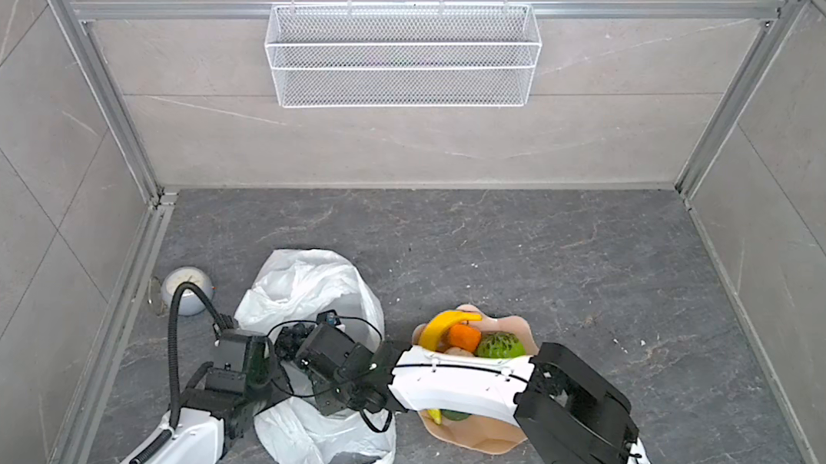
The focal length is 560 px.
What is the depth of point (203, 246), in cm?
113.4
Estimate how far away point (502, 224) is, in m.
1.170
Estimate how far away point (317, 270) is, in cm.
86.0
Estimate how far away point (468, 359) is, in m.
0.621
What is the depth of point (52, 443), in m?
0.926
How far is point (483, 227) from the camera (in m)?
1.166
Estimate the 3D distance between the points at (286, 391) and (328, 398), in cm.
6.4
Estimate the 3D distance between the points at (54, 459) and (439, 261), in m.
0.742
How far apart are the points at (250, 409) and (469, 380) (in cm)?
27.1
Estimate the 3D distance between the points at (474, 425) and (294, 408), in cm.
28.4
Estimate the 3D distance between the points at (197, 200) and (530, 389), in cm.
90.4
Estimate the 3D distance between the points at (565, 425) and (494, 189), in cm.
76.6
